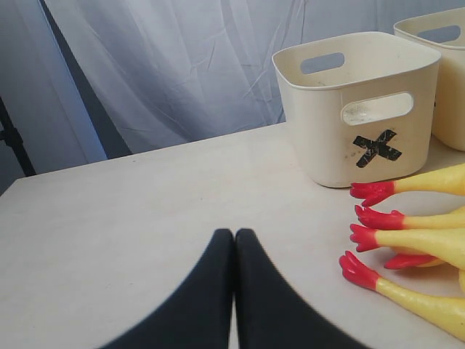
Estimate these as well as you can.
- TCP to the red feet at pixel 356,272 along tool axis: 16.5 centimeters
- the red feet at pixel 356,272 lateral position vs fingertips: Right 11.0 centimeters
